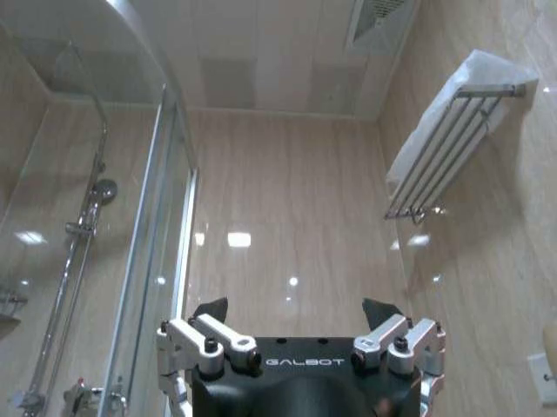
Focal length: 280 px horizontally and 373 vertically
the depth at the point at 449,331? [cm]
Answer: 111.8 cm
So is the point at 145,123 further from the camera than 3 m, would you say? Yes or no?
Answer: no
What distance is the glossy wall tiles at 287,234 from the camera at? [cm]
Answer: 154.2 cm
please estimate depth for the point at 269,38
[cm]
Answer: 150.3 cm
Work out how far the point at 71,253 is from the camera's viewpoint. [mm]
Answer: 1364 mm
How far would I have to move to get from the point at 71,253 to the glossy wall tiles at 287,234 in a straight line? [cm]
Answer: 106.4 cm
